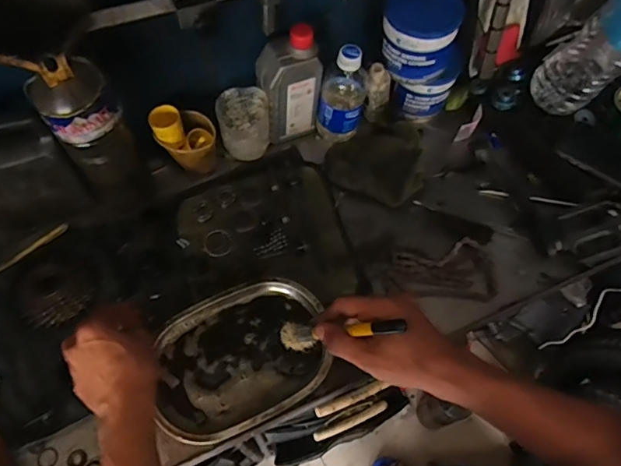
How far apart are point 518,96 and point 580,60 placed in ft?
0.308

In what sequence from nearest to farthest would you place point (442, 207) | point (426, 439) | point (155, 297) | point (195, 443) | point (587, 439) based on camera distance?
1. point (587, 439)
2. point (195, 443)
3. point (155, 297)
4. point (442, 207)
5. point (426, 439)

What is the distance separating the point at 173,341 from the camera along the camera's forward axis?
0.591m

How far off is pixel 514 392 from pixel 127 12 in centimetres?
53.2

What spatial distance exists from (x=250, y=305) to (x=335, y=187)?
0.722 feet

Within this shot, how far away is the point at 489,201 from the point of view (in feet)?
2.390

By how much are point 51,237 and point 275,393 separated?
369mm

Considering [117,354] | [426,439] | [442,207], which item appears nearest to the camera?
[117,354]

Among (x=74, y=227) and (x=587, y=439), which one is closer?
(x=587, y=439)

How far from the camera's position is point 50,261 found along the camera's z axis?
635mm

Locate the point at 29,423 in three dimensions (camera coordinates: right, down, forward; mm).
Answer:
(-319, 216, 557)

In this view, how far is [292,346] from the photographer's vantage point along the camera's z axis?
55.3cm

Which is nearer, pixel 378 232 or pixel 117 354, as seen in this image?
pixel 117 354

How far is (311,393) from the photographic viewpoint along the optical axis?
0.575 meters

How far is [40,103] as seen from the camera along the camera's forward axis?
1.610ft

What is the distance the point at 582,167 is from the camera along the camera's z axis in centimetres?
67.4

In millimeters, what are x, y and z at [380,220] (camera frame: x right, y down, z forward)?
(101, -18, 702)

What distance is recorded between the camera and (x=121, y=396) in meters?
0.445

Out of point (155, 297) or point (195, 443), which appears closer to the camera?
point (195, 443)

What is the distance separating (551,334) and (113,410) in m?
1.082

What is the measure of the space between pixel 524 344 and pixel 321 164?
39.10 inches

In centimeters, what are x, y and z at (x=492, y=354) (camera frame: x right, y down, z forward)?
(54.6, 36.6, 147.2)

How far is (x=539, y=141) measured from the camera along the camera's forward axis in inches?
27.96
